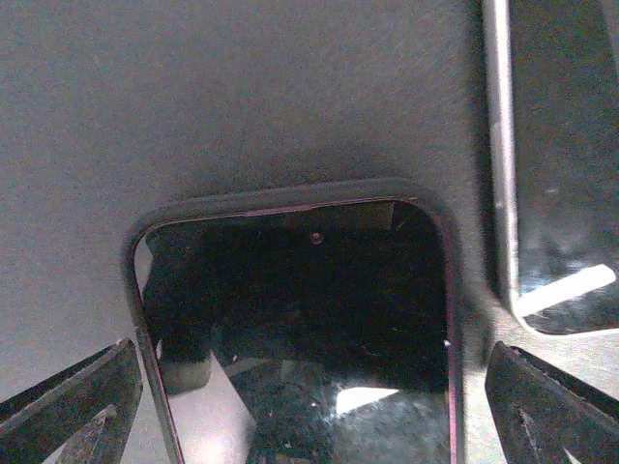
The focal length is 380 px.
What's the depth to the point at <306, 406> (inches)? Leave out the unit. 3.6
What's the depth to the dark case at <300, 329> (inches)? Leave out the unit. 3.4
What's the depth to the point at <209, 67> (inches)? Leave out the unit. 3.2
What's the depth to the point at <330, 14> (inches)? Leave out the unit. 3.0
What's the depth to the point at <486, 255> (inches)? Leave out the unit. 3.5
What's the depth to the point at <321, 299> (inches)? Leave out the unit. 3.3
